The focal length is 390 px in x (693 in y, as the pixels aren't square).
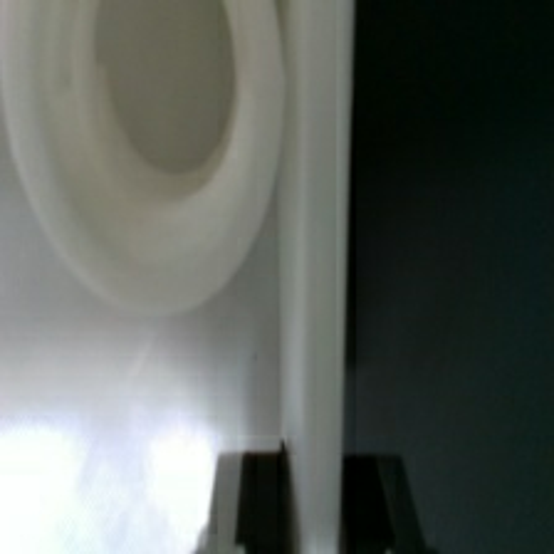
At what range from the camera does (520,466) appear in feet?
0.456
